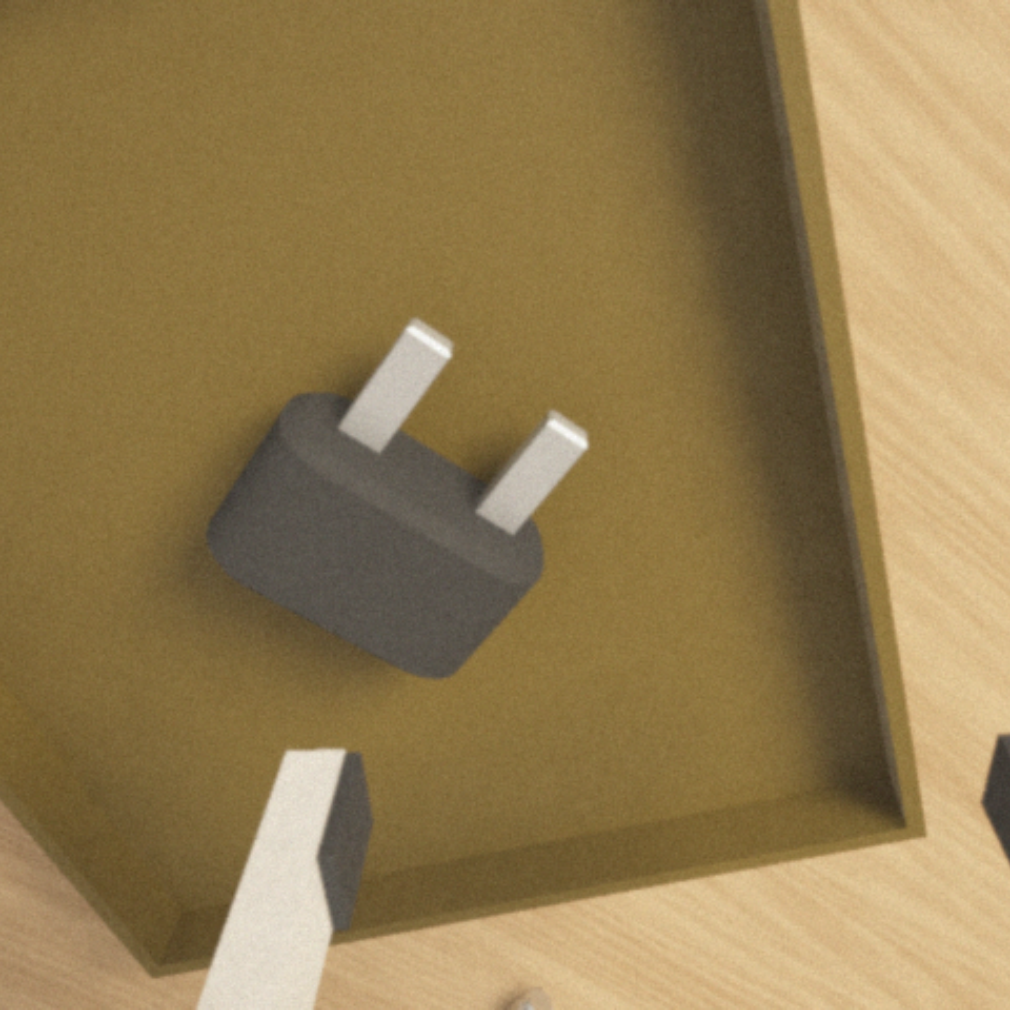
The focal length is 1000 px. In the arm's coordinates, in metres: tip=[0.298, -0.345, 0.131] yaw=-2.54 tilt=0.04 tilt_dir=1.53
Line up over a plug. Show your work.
Plug: at (390, 518)
Spot straight below the gripper: (657, 531)
Gap right in the image ≈ -0.036 m
Gap up in the image ≈ 0.014 m
Image right, in the arm's axes = (cos(yaw), sin(yaw)) = (cos(-2.54), sin(-2.54)) = (-0.824, -0.566)
Image up, in the arm's axes = (-sin(yaw), cos(yaw)) = (0.566, -0.824)
Move = gap right × image right + gap up × image up = -0.036 × (-0.824, -0.566) + 0.014 × (0.566, -0.824) = (0.038, 0.009) m
Goal = tip + move = (0.298, -0.345) + (0.038, 0.009) = (0.336, -0.336) m
Distance to move = √(0.038² + 0.009²) = 0.039 m
Lined up already (within 0.02 m)? 0.039 ≥ 0.02, so no
